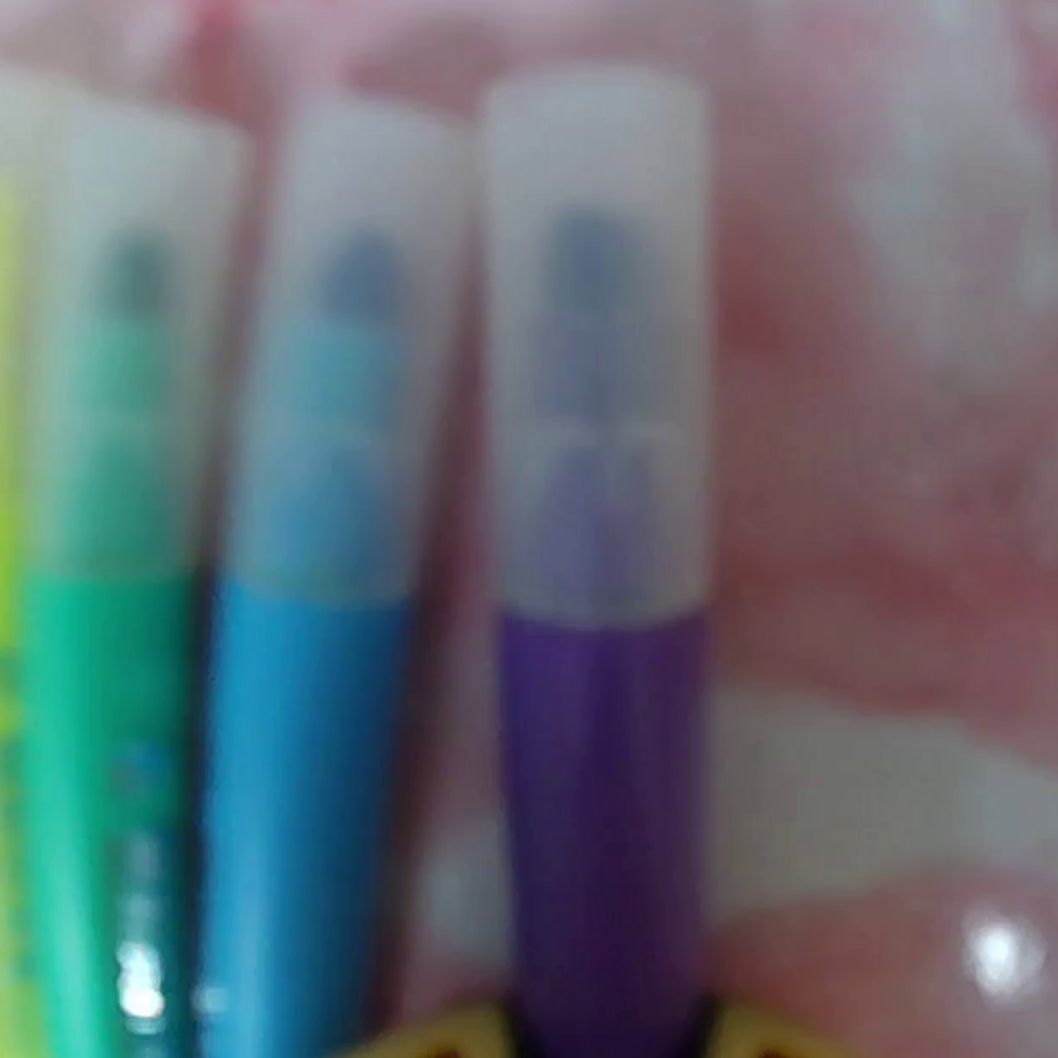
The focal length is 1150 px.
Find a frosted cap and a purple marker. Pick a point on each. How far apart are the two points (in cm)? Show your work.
Frosted cap: at (371, 212), depth ≈ 8.1 cm
Purple marker: at (599, 158), depth ≈ 7.2 cm
Difference across the image ≈ 1.7 cm
Depth difference = 8.1 - 7.2 = 0.9 cm
Distance = sqrt(difference across the image^2 + depth difference^2) = sqrt(1.7^2 + 0.9^2) = 1.9 cm
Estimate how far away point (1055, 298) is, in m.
0.085
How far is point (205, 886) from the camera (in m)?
0.089
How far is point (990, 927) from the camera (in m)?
0.094
